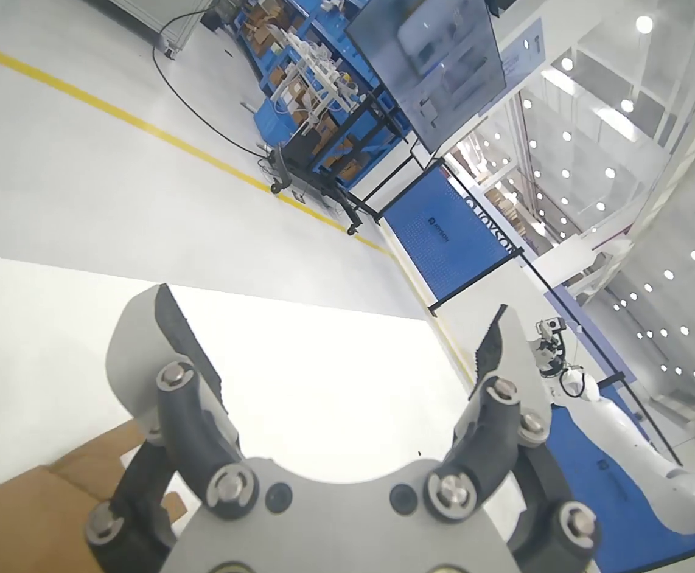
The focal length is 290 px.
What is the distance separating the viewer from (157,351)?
8.0cm

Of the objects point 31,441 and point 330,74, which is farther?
point 330,74

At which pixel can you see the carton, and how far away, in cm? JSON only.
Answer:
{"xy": [49, 503], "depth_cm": 13.7}

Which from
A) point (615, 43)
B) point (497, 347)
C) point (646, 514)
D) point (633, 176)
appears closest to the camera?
point (497, 347)

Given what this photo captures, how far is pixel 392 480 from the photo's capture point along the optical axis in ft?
0.195

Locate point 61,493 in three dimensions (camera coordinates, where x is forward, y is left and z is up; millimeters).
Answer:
(143, 162, -117)

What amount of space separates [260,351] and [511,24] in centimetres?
362.4

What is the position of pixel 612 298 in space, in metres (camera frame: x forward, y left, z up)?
(5.809, -5.474, -0.237)

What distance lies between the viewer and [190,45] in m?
2.750

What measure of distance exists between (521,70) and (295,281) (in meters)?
3.246

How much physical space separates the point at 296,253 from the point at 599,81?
4.809m

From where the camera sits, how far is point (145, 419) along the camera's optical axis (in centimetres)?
7.5

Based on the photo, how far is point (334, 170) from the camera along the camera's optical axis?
9.326 feet

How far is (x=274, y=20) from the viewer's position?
403.2cm

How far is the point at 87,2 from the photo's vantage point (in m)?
1.784

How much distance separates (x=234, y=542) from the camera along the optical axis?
0.160 ft

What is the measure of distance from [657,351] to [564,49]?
590.4 centimetres

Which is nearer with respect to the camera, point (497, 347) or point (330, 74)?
point (497, 347)
